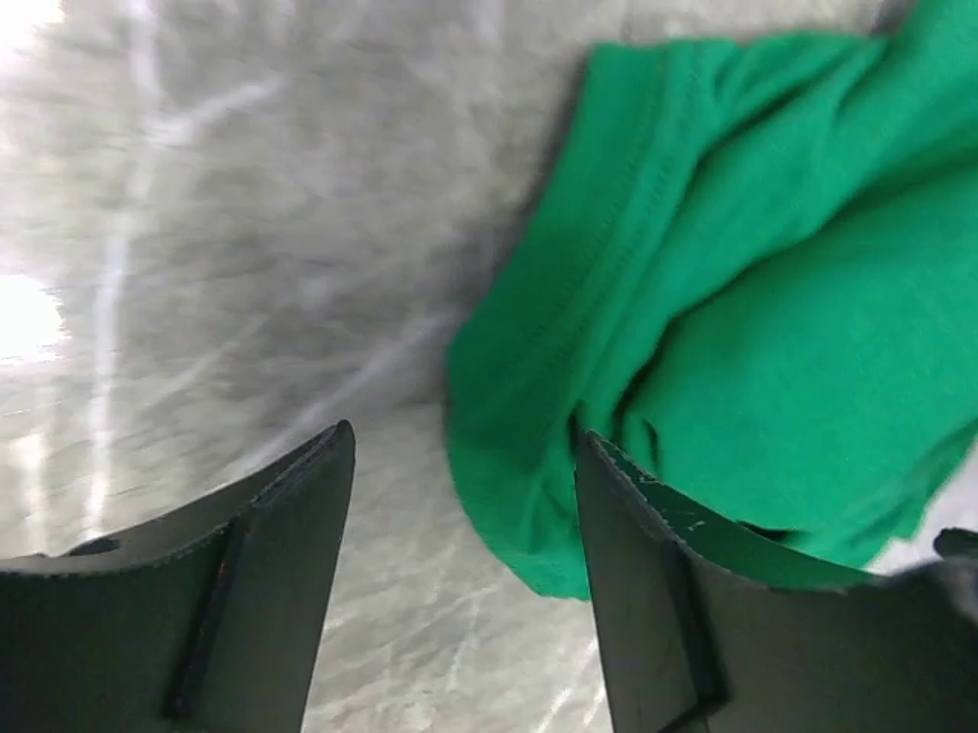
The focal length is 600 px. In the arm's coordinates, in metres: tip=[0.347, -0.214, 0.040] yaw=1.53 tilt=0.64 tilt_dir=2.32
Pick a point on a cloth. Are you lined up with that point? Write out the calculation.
Cloth: at (735, 290)
Where the gripper would land if it went straight down: (422, 395)
Offset right in the picture ≈ 0.082 m
Offset up in the picture ≈ 0.028 m
Picture right, in the arm's axes = (cos(yaw), sin(yaw)) = (cos(1.53), sin(1.53)) = (0.041, 0.999)
Picture up, in the arm's axes = (-sin(yaw), cos(yaw)) = (-0.999, 0.041)
Move = offset right × picture right + offset up × picture up = 0.082 × (0.041, 0.999) + 0.028 × (-0.999, 0.041) = (-0.025, 0.083) m
New position = tip + move = (0.347, -0.214) + (-0.025, 0.083) = (0.322, -0.131) m
Length of the move = √((-0.025)² + 0.083²) = 0.087 m
Lined up (within 0.02 m)? 0.087 ≥ 0.02, so no
